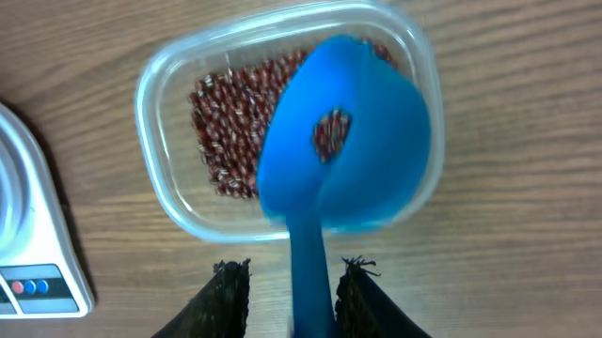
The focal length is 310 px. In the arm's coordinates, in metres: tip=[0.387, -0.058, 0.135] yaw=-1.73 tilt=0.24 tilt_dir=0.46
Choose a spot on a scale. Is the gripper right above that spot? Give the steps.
Scale: at (44, 289)
Where the gripper would land: (325, 170)
Gap right in the picture ≈ -0.256 m
Gap up in the picture ≈ -0.120 m
Picture right, in the arm's axes = (cos(yaw), sin(yaw)) = (cos(-1.73), sin(-1.73)) = (-0.159, -0.987)
Picture up, in the arm's axes = (-sin(yaw), cos(yaw)) = (0.987, -0.159)
Move = gap right · picture right + gap up · picture up = -0.256 · (-0.159, -0.987) + (-0.120) · (0.987, -0.159) = (-0.078, 0.272) m
Target = tip + move = (0.387, -0.058) + (-0.078, 0.272) = (0.309, 0.214) m
Distance to move = √((-0.078)² + 0.272²) = 0.283 m
Lined up (within 0.02 m)? 0.283 ≥ 0.02, so no
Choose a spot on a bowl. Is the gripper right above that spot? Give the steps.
Bowl: at (237, 43)
Where the gripper would land: (325, 170)
Gap right in the picture ≈ -0.042 m
Gap up in the picture ≈ 0.081 m
Picture right, in the arm's axes = (cos(yaw), sin(yaw)) = (cos(-1.73), sin(-1.73)) = (-0.159, -0.987)
Picture up, in the arm's axes = (-sin(yaw), cos(yaw)) = (0.987, -0.159)
Move = gap right · picture right + gap up · picture up = -0.042 · (-0.159, -0.987) + 0.081 · (0.987, -0.159) = (0.087, 0.029) m
Target = tip + move = (0.387, -0.058) + (0.087, 0.029) = (0.474, -0.029) m
Distance to move = √(0.087² + 0.029²) = 0.092 m
Lined up (within 0.02 m)? 0.092 ≥ 0.02, so no
